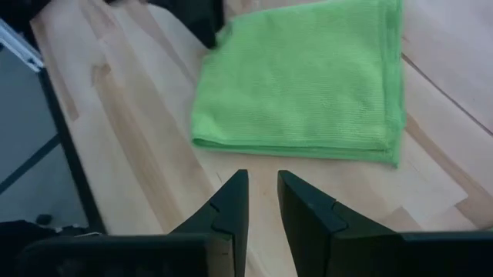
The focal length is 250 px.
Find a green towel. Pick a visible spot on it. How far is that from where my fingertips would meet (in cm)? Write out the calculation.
Where the fingertips would meet: at (269, 181), depth ≈ 10.9 cm
Green towel: at (300, 98), depth ≈ 25.6 cm
Forward = object depth - fingertip depth = 25.6 - 10.9 = 14.7 cm
Right of the fingertips ≈ 4.7 cm
Down from the fingertips ≈ -5.9 cm
Total distance = √(forward² + right² + down²) = √(14.7² + 4.7² + (-5.9)²) = 16.5 cm
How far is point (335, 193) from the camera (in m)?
0.23
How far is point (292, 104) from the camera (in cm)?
25.8
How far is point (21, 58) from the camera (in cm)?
38.5
